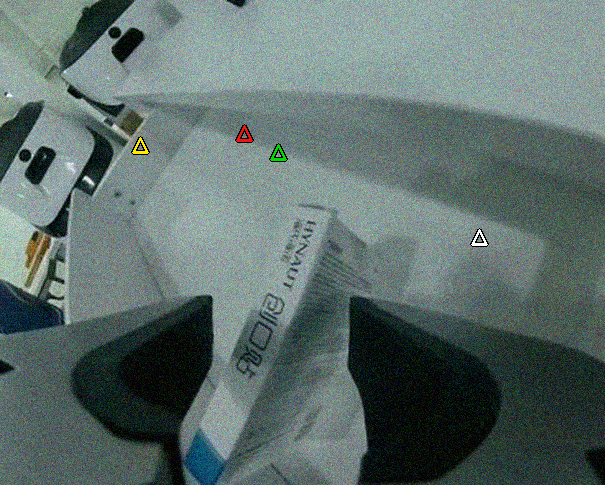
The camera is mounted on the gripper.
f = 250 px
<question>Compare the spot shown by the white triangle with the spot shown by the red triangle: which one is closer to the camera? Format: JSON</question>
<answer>{"result": "spot shown by the white triangle"}</answer>
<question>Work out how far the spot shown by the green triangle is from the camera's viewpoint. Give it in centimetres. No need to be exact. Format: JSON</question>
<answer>{"result_cm": 25}</answer>
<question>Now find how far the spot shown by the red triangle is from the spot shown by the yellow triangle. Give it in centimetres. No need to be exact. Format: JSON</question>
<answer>{"result_cm": 21}</answer>
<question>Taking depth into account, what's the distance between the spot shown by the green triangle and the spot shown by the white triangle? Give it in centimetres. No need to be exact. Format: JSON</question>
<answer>{"result_cm": 20}</answer>
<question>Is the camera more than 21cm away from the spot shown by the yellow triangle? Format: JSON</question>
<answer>{"result": true}</answer>
